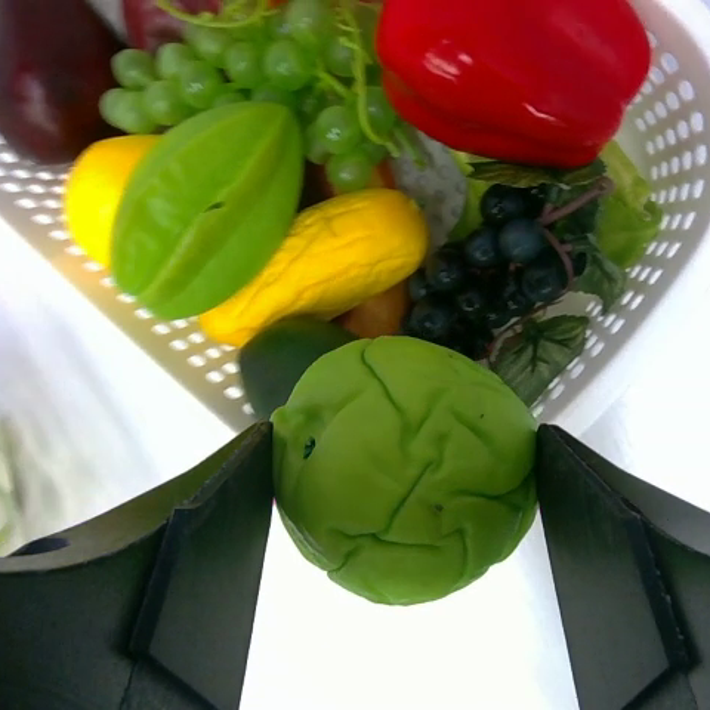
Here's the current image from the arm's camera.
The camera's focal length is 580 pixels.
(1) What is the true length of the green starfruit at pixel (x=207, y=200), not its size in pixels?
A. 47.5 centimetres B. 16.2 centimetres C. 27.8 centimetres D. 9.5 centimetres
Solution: D
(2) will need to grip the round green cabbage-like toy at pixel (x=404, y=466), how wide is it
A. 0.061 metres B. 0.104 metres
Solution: A
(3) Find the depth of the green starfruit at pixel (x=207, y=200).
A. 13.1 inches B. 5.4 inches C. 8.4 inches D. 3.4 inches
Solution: C
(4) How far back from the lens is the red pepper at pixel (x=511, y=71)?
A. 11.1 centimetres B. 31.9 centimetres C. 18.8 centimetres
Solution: C
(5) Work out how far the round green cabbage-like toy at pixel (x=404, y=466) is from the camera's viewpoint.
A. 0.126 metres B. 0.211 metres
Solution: A
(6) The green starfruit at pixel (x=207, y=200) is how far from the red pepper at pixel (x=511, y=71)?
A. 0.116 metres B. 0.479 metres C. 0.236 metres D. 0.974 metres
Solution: A
